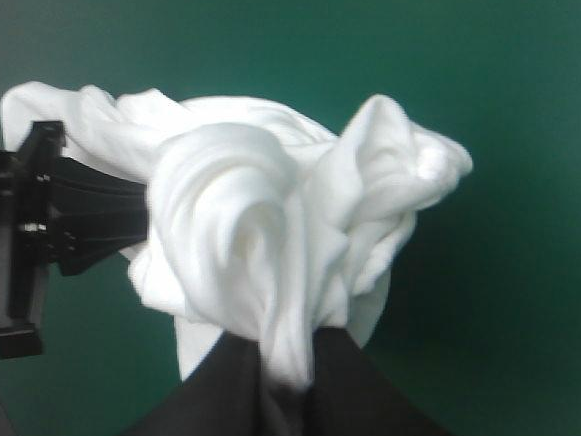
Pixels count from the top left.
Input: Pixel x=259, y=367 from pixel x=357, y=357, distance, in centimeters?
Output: 1.8 cm
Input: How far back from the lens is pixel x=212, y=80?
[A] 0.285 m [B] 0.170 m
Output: A
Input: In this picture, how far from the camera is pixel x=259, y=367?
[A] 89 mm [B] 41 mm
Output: A
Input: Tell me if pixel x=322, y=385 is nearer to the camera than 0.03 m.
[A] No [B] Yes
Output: A
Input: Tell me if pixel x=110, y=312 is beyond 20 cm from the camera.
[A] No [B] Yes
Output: B
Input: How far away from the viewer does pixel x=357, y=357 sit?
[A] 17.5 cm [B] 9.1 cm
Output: B
